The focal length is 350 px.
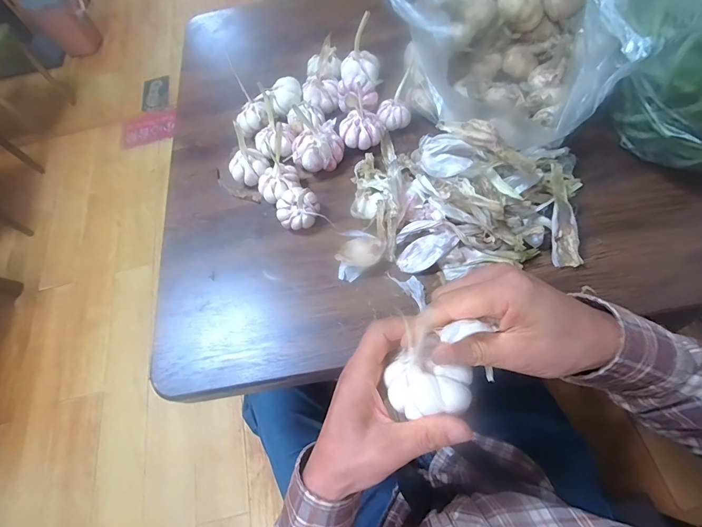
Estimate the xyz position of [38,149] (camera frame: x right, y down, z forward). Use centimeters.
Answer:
(-148.1, -54.0, 165.2)

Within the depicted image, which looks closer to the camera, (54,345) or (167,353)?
(167,353)

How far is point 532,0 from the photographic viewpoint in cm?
41.6

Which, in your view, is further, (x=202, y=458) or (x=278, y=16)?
(x=202, y=458)

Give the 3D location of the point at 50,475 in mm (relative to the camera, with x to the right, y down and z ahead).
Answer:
(-872, 614, 1012)

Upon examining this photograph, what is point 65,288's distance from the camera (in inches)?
50.87

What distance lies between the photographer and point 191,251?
0.429 m

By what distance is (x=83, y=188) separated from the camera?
154.5 cm

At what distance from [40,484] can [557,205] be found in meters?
1.452

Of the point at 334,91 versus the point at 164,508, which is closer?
the point at 334,91

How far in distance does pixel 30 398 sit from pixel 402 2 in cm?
150.3

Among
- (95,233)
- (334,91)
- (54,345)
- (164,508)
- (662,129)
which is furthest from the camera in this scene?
(95,233)

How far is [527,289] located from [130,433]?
4.032ft

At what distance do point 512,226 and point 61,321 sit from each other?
149.3 centimetres

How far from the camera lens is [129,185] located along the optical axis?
1.499 meters

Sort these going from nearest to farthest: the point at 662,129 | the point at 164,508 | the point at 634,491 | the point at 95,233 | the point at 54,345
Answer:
1. the point at 662,129
2. the point at 634,491
3. the point at 164,508
4. the point at 54,345
5. the point at 95,233

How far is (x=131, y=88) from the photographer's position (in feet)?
6.678

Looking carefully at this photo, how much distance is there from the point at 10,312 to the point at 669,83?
5.964ft

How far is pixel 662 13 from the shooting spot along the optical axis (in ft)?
1.032

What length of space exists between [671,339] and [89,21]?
9.448 feet

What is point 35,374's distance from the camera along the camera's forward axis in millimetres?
1166

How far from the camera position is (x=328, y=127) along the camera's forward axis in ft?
1.488

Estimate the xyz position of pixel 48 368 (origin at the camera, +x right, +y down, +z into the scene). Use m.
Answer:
(-1.011, 0.350, 1.168)
